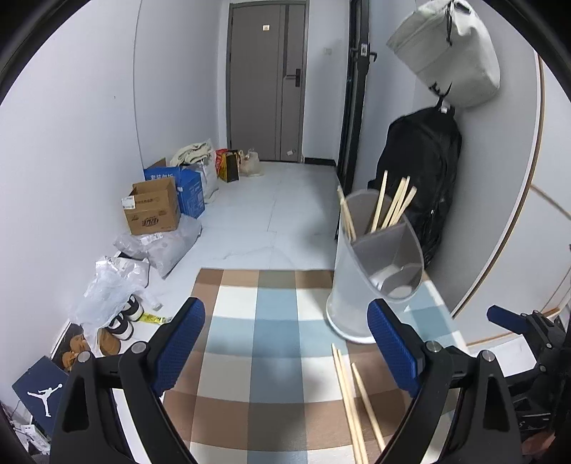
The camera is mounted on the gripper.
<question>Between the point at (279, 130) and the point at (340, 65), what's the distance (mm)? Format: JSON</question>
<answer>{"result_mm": 1027}</answer>
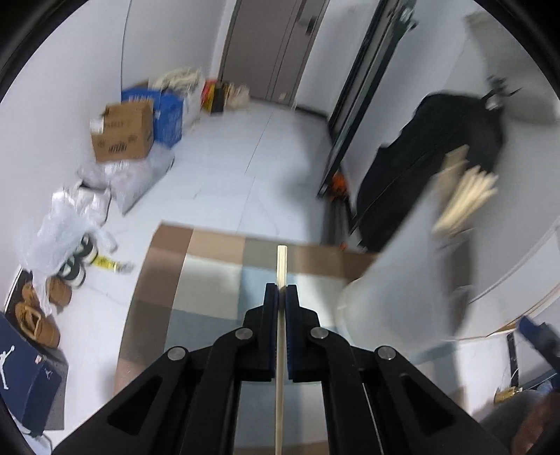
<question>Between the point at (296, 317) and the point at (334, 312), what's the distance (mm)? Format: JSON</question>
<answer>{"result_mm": 155}</answer>
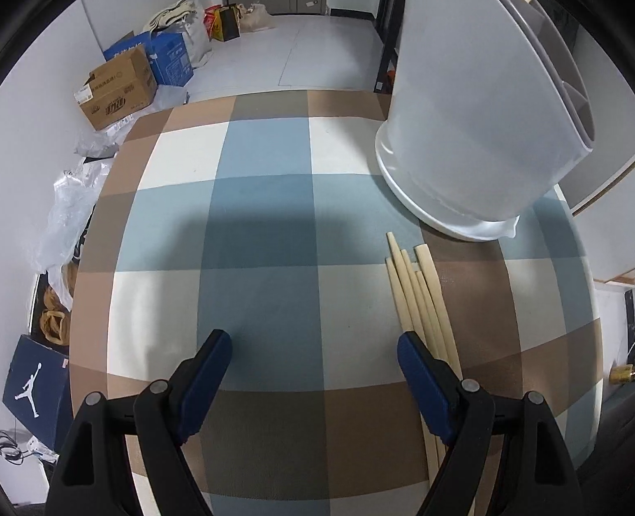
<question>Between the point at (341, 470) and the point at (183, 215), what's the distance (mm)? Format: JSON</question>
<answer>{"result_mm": 167}</answer>
